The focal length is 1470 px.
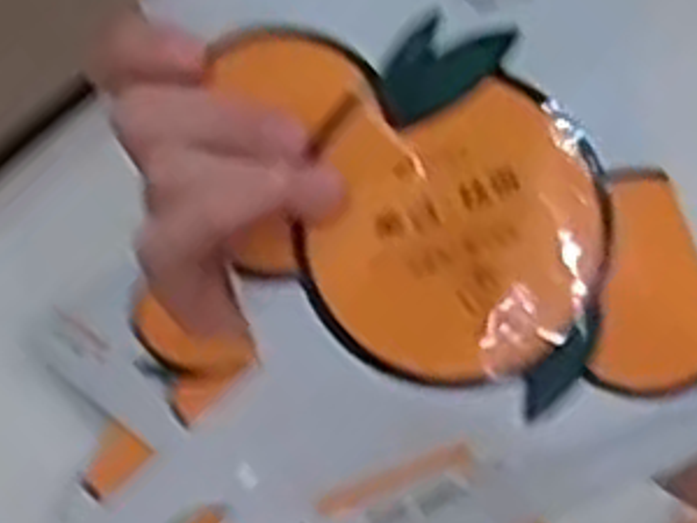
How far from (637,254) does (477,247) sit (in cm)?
4.5

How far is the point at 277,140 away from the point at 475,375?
85mm

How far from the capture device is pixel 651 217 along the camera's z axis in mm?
415

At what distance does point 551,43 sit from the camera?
1646 mm

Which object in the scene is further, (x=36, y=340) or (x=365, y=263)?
(x=36, y=340)

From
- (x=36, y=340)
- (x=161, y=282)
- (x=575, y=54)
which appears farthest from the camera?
(x=575, y=54)

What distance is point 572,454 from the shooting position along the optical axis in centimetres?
41.2

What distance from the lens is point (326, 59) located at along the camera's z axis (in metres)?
0.411

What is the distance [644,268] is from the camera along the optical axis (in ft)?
1.359

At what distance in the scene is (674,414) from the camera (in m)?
0.415

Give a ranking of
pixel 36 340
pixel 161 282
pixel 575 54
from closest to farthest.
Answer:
pixel 161 282, pixel 36 340, pixel 575 54

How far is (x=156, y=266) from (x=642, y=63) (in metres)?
1.301

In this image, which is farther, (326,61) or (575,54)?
(575,54)

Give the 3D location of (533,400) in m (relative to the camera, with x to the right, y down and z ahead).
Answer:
(0.052, 0.039, 0.413)

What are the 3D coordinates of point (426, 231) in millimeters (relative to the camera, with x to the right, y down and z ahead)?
(22, -8, 410)

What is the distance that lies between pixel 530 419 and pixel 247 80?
0.405ft

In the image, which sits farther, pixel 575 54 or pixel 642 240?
pixel 575 54

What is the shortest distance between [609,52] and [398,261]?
128.2 centimetres

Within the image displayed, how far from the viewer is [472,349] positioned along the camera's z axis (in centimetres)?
41.0

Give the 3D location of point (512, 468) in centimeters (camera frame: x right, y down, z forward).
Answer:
(4.5, 5.7, 41.1)

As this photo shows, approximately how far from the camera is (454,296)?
1.350 ft

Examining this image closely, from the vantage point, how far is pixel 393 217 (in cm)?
41.0

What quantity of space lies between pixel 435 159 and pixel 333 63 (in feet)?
0.130
